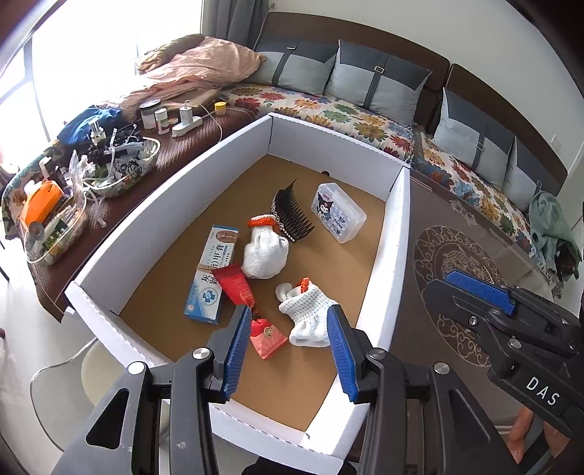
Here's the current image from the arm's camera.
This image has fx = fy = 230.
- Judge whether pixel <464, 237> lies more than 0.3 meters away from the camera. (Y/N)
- Y
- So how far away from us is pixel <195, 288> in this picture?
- Its depth is about 0.262 meters.
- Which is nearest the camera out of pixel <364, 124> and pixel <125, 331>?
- Pixel <125, 331>, it seems.
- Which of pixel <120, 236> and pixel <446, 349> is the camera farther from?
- Pixel <446, 349>, it's more distant.
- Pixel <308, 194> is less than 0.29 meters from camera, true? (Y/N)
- N
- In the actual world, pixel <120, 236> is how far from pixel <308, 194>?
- About 0.332 meters, straight-line.
